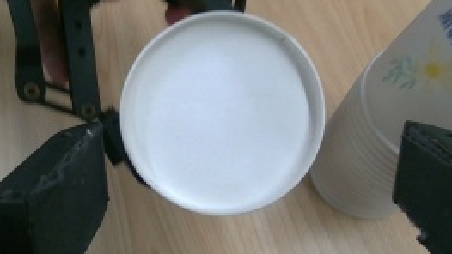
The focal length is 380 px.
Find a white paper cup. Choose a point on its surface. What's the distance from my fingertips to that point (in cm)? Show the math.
Where the fingertips would meet: pixel (247, 141), depth ≈ 11.2 cm
White paper cup: pixel (222, 105), depth ≈ 14.4 cm
Ahead = object depth − fingertip depth = 14.4 − 11.2 = 3.2 cm
Right of the fingertips ≈ -0.7 cm
Down from the fingertips ≈ -1.2 cm
Distance = √(ahead² + right² + down²) = √(3.2² + (-0.7)² + (-1.2)²) = 3.5 cm
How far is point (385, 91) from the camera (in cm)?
16.3
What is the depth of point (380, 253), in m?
0.243
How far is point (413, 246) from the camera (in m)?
0.245
